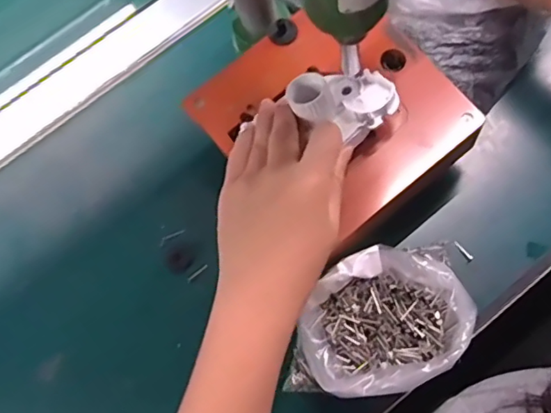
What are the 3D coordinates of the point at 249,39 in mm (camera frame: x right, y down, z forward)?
(-17, -126, 432)

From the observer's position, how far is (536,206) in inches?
15.67

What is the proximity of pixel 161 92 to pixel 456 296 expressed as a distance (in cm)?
30.7

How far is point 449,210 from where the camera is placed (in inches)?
16.30

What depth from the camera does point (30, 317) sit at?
44.3 centimetres

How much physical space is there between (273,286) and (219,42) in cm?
26.7

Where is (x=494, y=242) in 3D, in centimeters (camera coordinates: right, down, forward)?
(17.2, 2.8, 40.1)

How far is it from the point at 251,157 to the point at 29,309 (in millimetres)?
233

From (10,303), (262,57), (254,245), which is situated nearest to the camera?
(254,245)

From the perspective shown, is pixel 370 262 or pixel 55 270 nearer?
pixel 370 262

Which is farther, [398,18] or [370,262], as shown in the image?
[398,18]

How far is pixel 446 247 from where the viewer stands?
40.4 cm

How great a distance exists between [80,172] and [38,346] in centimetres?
14.6

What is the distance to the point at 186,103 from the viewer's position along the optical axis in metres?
0.40

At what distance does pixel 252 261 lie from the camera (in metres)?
0.30

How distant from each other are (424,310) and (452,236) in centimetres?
7.5

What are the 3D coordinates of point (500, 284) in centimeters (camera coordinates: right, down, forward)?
(17.1, 5.9, 38.6)

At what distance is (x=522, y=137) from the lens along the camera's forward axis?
420 millimetres

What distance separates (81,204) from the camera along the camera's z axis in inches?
18.69

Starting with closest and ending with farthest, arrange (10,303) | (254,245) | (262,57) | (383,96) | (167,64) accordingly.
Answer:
(254,245) < (383,96) < (262,57) < (10,303) < (167,64)

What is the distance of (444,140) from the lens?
0.36 m

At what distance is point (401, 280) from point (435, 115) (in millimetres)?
118

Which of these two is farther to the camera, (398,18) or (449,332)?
(398,18)
